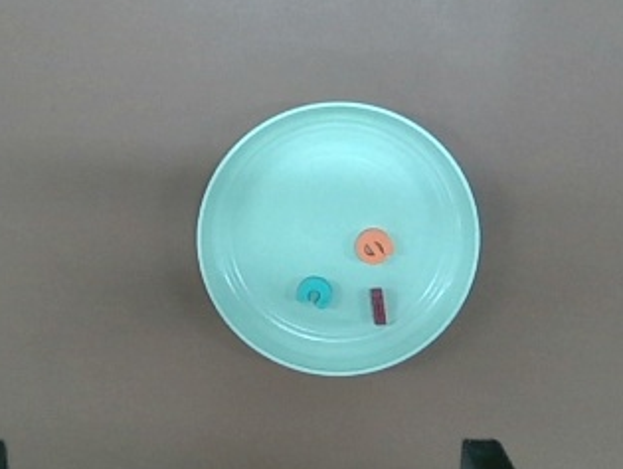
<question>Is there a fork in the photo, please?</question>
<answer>No, there isn't.</answer>
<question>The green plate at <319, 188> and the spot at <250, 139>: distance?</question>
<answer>About 6 centimetres.</answer>
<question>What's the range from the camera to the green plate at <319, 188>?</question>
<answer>About 55 centimetres.</answer>
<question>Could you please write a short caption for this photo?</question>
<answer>Three small colourful objects rest on a round mint-green plate.</answer>
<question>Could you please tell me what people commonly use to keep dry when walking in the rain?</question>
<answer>An umbrella.</answer>
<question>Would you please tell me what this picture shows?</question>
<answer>A top-down view shows a light green plate on a plain brownish-grey surface, holding an orange round piece, a teal round piece with a notch, and a dark red bar-shaped piece.</answer>
